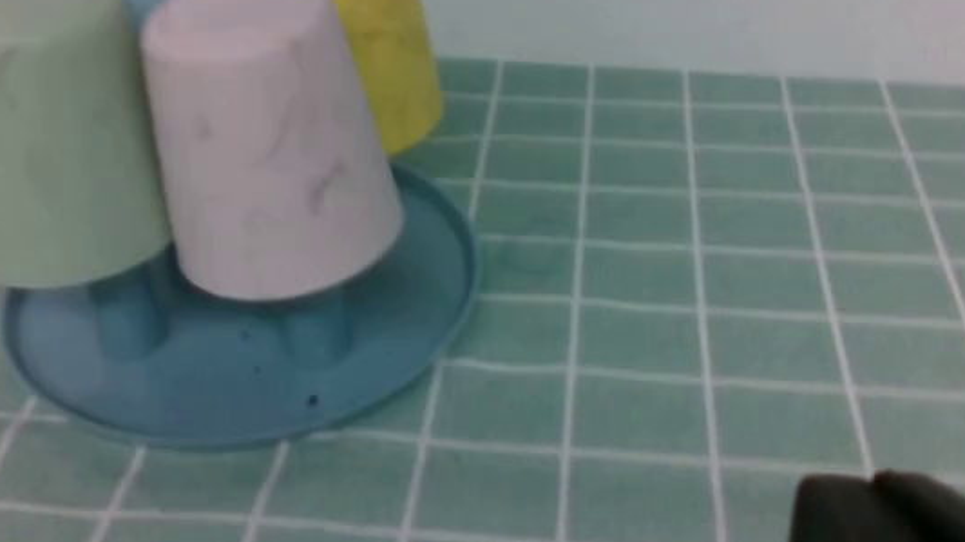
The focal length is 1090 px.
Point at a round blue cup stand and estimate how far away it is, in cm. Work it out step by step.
Location: (156, 361)
Edges: (47, 398), (478, 258)
Size in pixels = sqrt((478 - 47)**2 + (398 - 258)**2) = 453 px
True size ~ 16.5 cm
Distance = focal length * true size / size in pixels = 1090 * 16.5 / 453 = 39.7 cm
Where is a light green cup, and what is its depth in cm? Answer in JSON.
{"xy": [35, 64], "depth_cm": 30.9}
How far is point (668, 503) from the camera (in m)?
0.340
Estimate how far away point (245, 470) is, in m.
0.354
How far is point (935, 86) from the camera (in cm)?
53.5
